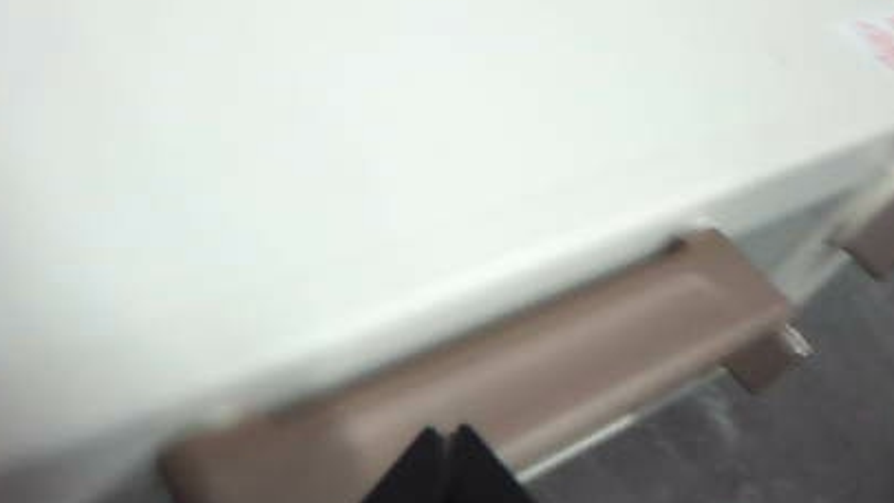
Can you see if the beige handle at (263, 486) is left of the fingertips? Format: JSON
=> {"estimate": true}
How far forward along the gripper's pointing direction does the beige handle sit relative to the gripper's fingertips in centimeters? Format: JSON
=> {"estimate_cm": 2.3}
